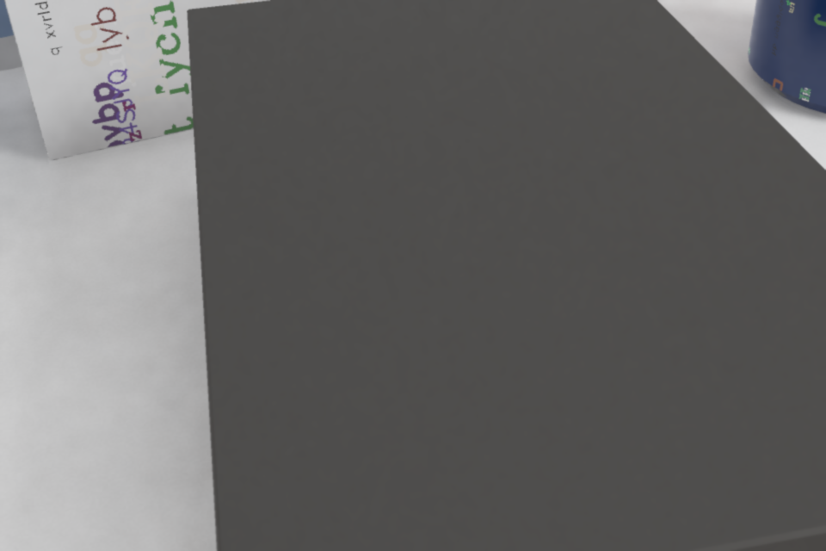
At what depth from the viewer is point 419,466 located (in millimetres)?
185

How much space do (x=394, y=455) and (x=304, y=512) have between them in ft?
0.064

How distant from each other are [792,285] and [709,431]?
0.161ft

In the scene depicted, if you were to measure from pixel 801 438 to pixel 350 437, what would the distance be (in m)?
0.079

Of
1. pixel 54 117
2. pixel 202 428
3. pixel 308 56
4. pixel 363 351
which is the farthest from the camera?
pixel 54 117

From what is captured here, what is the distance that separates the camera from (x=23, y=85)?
0.466m

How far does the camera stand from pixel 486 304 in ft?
0.725

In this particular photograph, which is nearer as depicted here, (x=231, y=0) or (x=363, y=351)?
(x=363, y=351)

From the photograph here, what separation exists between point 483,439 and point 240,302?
0.210 ft

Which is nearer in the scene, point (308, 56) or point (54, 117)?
point (308, 56)

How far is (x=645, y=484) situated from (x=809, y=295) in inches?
2.56

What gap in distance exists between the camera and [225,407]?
19.9 cm

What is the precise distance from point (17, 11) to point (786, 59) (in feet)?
0.933

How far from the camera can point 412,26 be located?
336mm

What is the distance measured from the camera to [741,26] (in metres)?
0.486

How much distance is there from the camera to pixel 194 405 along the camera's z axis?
297 millimetres

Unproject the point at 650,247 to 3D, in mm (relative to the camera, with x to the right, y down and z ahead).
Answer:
(52, -6, 235)

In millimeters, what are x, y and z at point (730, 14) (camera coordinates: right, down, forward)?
(147, -121, 497)

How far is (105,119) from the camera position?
1.345 ft

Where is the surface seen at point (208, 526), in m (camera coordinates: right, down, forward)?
(-0.050, 0.061, 0.262)

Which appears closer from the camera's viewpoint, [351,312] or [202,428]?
[351,312]

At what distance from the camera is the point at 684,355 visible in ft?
0.675

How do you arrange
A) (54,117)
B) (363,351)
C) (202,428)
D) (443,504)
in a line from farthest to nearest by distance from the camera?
(54,117) → (202,428) → (363,351) → (443,504)
